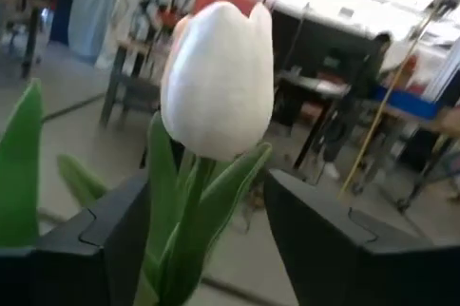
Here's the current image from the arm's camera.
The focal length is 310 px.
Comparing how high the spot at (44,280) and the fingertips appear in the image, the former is lower.
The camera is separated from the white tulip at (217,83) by 10.7 centimeters.
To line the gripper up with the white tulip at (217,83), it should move 0.0 centimeters right and 3.4 centimeters up.
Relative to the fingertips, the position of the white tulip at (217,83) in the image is higher.
